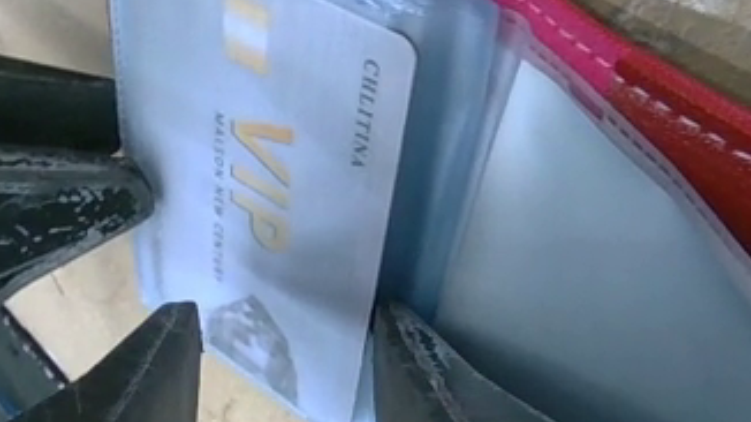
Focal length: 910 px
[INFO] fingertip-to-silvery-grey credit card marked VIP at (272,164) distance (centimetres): 2.7
